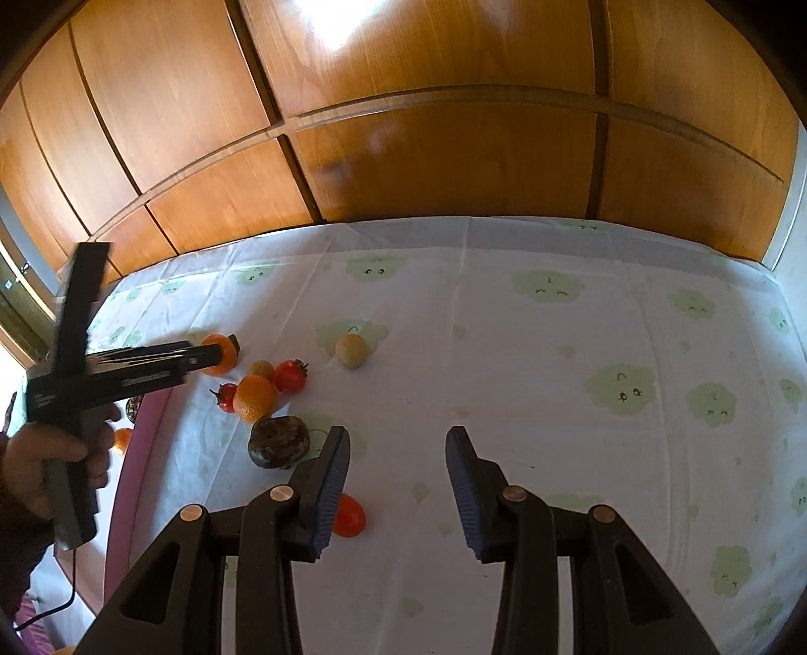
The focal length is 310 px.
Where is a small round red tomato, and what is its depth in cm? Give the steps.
Pixel: (290, 374)
Endpoints: (288, 393), (290, 359)
Size in the image = √((290 - 288)² + (393 - 359)²) = 34 px
Actual size ≈ 2.7 cm
Depth = focal length × actual size / size in the image = 310 × 2.7 / 34 = 24.6 cm
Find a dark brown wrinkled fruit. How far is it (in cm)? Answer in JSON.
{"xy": [278, 442], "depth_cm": 19.5}
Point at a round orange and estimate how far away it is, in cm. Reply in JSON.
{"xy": [256, 394], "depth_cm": 22.0}
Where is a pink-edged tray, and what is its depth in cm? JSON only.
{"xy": [150, 426], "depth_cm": 23.9}
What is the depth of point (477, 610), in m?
0.133
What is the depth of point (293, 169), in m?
0.356
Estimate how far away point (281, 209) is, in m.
0.411
